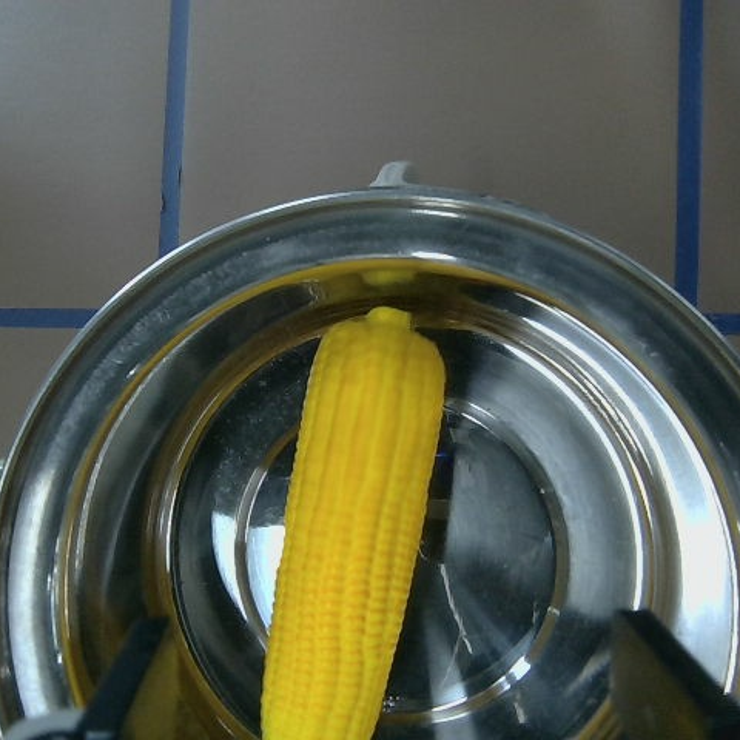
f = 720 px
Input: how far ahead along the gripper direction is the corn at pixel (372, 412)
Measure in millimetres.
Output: 80mm along the approach axis.
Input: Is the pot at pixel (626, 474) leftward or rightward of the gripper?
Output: That's right.
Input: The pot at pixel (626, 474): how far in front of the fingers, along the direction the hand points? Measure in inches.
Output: That'd be 3.8in.
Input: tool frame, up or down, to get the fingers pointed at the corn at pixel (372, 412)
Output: It's up.
